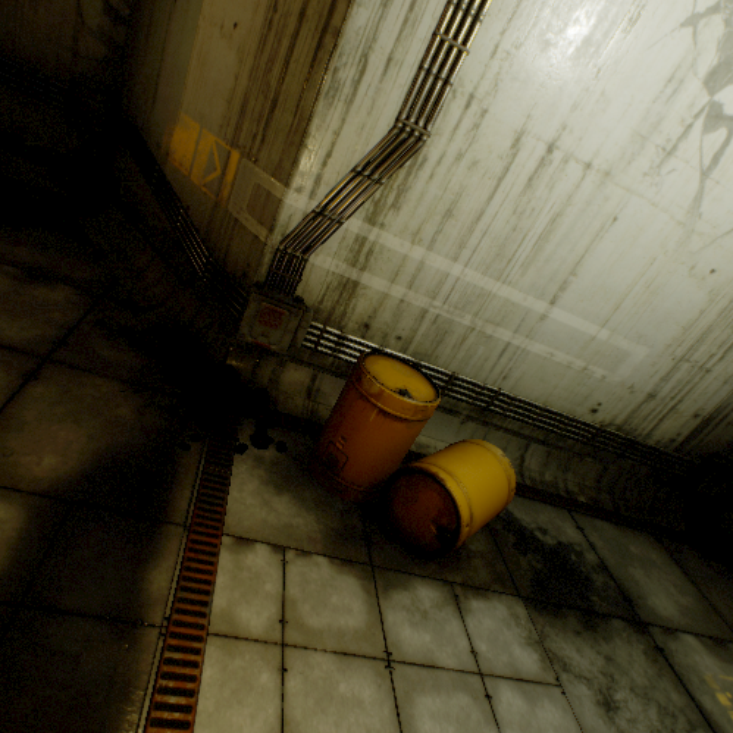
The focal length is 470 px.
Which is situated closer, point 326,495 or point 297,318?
point 326,495

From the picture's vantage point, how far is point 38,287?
4909 millimetres

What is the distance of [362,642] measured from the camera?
310 centimetres

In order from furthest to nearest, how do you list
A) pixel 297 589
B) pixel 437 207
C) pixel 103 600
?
pixel 437 207 → pixel 297 589 → pixel 103 600

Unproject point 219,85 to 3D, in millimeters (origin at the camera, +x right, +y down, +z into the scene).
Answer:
(-1523, -2867, 4913)

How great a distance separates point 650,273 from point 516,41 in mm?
2716

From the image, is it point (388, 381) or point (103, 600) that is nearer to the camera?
point (103, 600)

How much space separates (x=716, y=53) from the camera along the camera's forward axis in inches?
169

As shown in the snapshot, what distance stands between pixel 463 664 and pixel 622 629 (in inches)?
82.3

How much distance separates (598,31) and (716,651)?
5.89 m

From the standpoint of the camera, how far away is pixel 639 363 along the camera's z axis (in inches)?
229

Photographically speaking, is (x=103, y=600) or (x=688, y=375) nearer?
(x=103, y=600)

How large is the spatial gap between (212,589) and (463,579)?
7.27 feet

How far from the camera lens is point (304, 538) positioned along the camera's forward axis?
3644 millimetres

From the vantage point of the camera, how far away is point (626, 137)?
4.51 meters

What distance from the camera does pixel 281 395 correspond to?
5104 mm

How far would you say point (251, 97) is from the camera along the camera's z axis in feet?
15.0

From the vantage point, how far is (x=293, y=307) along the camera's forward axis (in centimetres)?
462

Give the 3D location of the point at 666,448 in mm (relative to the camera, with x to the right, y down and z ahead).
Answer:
(4059, 1143, 6618)

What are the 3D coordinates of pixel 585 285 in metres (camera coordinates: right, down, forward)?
(2.30, -0.84, 5.19)

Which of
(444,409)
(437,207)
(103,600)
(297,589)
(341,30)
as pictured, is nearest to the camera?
(103,600)

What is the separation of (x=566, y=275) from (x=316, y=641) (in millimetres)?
4216

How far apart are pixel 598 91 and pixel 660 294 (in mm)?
2261
